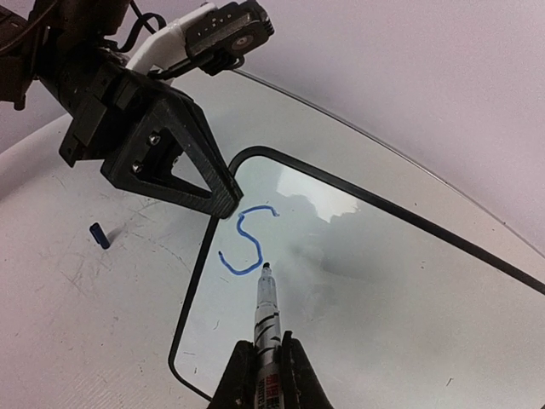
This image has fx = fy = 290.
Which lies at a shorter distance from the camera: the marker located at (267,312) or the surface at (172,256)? The marker located at (267,312).
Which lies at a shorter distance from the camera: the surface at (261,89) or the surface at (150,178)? The surface at (150,178).
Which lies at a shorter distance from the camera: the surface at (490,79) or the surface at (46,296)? The surface at (46,296).
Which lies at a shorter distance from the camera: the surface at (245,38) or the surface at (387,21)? The surface at (245,38).
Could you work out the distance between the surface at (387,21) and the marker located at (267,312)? Approx. 20 in.
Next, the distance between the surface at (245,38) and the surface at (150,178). Approx. 4 in.
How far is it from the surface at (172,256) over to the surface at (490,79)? Approx. 21 in.
